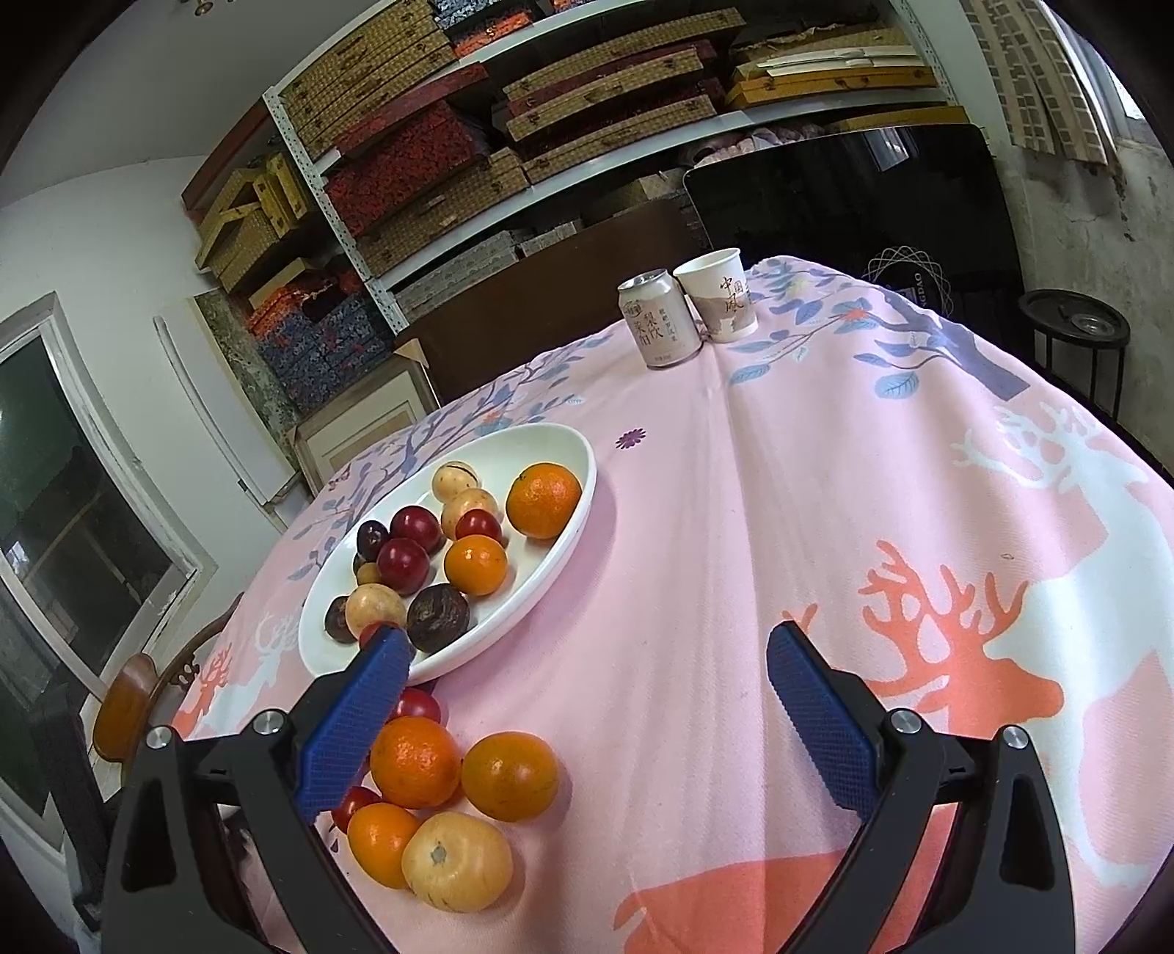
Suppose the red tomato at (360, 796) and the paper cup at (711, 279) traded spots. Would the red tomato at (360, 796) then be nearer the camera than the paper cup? No.
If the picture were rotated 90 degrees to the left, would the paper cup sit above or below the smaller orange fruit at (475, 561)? Above.
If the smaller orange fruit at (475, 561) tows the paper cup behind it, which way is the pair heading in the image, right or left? Left.
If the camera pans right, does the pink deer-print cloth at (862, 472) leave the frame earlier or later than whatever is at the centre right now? Later.
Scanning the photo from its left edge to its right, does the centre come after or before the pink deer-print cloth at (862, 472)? Before.
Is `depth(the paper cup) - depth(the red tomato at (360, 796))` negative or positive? Positive.
